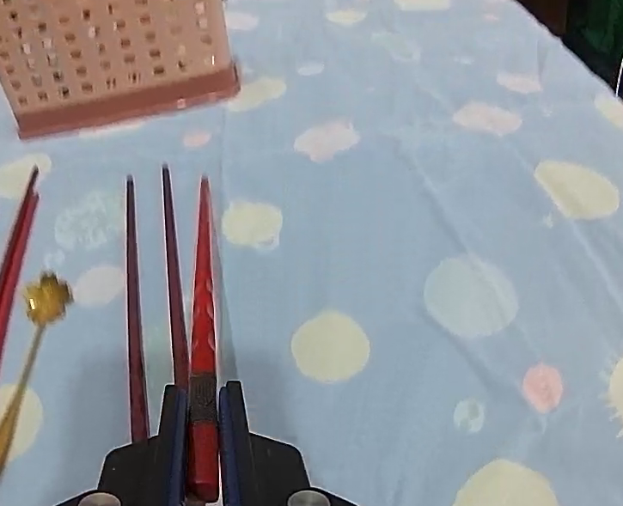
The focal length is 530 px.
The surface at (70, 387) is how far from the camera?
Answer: About 21.9 centimetres from the camera.
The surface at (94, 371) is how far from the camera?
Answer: About 22.5 centimetres from the camera.
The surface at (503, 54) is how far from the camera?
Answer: About 41.0 centimetres from the camera.
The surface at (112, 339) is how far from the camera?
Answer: About 23.7 centimetres from the camera.
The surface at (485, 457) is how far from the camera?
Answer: About 18.6 centimetres from the camera.
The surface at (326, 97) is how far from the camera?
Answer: About 37.0 centimetres from the camera.
